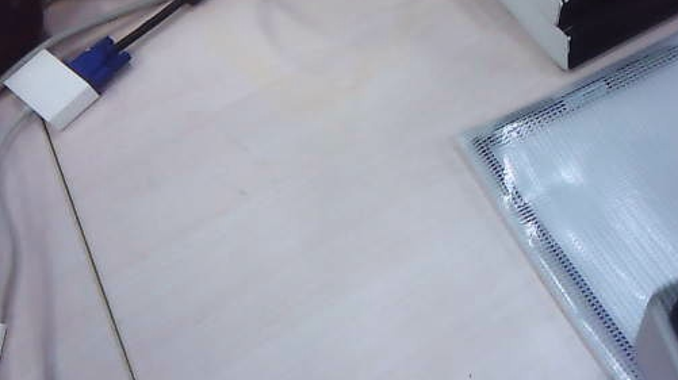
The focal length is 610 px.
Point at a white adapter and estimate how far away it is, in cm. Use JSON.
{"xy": [54, 88], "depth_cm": 43.5}
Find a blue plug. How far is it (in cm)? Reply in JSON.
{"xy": [102, 62], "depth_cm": 44.4}
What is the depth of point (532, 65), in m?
0.405
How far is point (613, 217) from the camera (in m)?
0.348
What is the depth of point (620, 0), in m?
0.380
